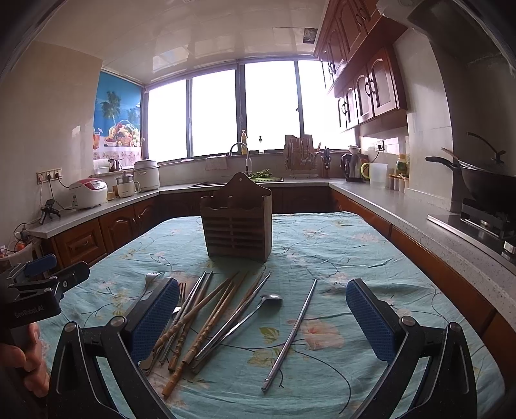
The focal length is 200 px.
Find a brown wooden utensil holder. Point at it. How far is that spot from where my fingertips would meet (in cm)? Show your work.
Where the fingertips would meet: pixel (263, 275), depth ≈ 12.9 cm
Brown wooden utensil holder: pixel (237, 220), depth ≈ 38.7 cm
Forward = object depth - fingertip depth = 38.7 - 12.9 = 25.8 cm
Right of the fingertips ≈ -4.9 cm
Down from the fingertips ≈ -3.7 cm
Distance = √(forward² + right² + down²) = √(25.8² + (-4.9)² + (-3.7)²) = 26.5 cm
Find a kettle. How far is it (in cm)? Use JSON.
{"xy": [352, 168], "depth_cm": 136.2}
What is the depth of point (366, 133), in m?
1.621
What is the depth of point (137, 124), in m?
1.923
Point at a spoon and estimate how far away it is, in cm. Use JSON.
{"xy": [255, 310], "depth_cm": 25.2}
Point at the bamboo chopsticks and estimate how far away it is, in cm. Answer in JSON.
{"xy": [206, 321], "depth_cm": 23.0}
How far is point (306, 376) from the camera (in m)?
0.147
